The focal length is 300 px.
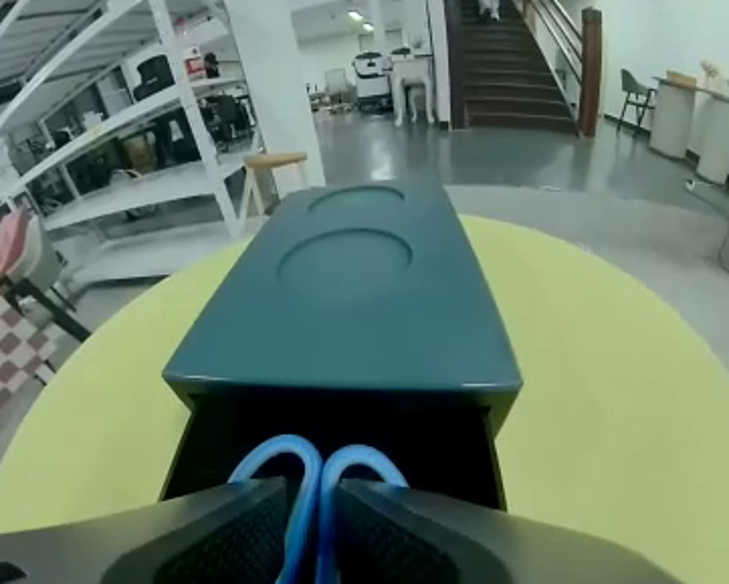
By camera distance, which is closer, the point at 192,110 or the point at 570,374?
the point at 570,374

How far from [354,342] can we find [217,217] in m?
2.192

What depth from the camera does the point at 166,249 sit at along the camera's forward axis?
69.98 inches

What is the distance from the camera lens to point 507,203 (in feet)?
5.221

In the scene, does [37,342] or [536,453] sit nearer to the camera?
[536,453]

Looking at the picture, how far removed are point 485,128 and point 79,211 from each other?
11.410 feet

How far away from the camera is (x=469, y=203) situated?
64.25 inches

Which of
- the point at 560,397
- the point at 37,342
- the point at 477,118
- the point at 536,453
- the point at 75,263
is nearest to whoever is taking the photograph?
the point at 536,453

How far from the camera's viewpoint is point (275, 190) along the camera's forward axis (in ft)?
5.643

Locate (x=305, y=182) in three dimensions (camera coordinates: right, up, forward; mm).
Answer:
(-200, 391, 1049)

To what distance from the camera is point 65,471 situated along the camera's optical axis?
0.137 m

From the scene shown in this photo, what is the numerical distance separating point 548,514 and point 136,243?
267.8cm

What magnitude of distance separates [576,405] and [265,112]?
170.9 cm

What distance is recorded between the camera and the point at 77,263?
195.5 cm

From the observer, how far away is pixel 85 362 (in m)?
0.226

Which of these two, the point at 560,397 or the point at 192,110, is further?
the point at 192,110

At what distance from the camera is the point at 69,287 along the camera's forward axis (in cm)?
181.4

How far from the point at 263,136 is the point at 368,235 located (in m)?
1.582

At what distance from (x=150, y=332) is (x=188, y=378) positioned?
7.88 inches

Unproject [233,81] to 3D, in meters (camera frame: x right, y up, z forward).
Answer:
(-0.592, 1.037, 1.254)

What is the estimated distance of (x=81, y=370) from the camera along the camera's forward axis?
0.714 ft

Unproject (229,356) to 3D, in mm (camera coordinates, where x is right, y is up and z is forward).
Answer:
(-58, -27, 120)

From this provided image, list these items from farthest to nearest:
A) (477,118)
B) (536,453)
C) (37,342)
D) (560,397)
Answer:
(477,118) > (37,342) > (560,397) > (536,453)
